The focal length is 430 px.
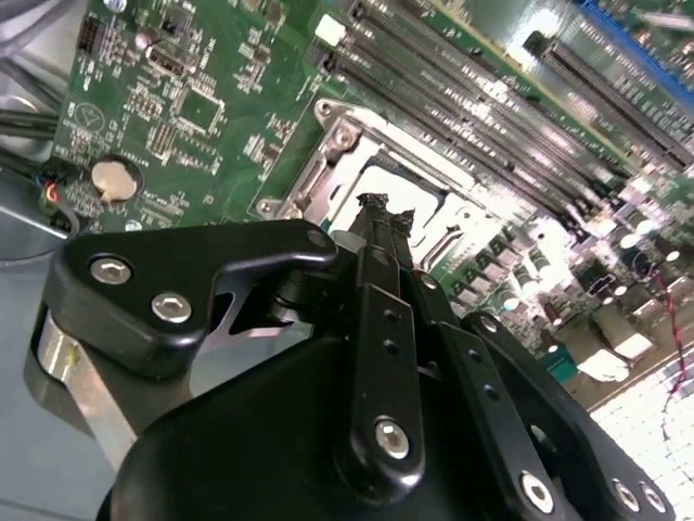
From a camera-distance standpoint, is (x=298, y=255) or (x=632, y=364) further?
(x=632, y=364)

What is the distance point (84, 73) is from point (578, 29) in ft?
0.651

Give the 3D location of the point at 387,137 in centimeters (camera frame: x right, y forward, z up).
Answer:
(1.9, 18.8, 5.3)

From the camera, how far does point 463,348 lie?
0.093 m

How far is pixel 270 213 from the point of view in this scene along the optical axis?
0.211 metres

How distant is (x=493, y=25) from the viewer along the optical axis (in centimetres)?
16.4

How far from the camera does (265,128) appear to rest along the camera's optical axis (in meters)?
0.188

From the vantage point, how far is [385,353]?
8.0cm

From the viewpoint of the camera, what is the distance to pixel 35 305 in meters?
0.180

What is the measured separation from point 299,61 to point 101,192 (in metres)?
0.111

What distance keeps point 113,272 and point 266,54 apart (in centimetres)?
12.9

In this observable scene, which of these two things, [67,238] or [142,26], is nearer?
[142,26]

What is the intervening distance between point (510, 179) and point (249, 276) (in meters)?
0.148

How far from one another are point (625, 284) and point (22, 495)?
270 millimetres

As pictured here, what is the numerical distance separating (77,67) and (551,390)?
205 mm

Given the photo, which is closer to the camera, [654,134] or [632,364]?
[654,134]

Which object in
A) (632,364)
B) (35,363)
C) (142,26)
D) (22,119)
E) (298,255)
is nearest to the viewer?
(35,363)

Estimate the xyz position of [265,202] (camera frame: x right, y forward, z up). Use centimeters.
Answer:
(-3.8, 20.7, 2.7)

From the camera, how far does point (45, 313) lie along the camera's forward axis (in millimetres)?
74

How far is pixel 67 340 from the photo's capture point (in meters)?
0.072

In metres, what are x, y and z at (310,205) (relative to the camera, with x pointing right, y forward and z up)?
(-0.016, 0.201, 0.024)

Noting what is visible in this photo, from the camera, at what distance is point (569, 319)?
0.822 ft

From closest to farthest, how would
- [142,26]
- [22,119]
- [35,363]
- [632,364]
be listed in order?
[35,363] < [142,26] < [22,119] < [632,364]
